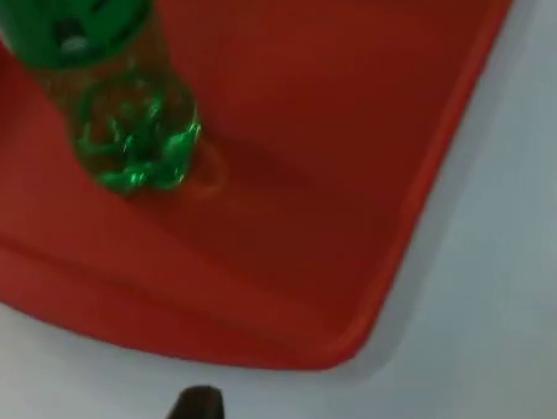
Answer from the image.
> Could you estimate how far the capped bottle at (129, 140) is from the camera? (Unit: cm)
33.5 cm.
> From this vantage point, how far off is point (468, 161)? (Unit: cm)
35.5 cm.
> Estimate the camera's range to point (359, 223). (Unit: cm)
34.2 cm.
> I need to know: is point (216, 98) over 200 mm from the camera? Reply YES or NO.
YES.
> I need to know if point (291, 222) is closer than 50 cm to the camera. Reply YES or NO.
YES.
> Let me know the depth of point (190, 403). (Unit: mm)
107 mm.
